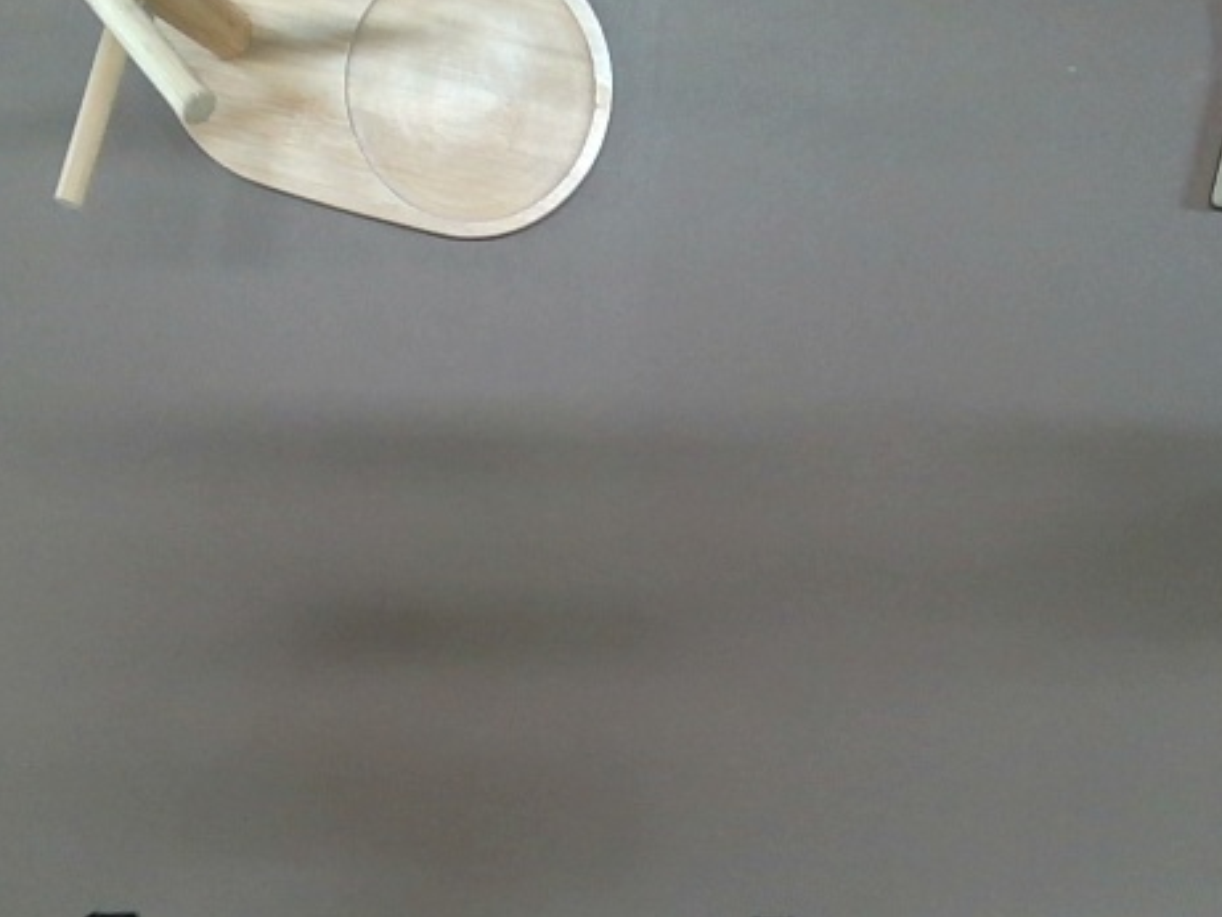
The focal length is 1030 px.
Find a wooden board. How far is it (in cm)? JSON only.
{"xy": [420, 86], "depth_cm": 48.9}
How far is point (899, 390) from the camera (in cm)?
54.4
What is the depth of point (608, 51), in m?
0.492
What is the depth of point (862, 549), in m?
0.570
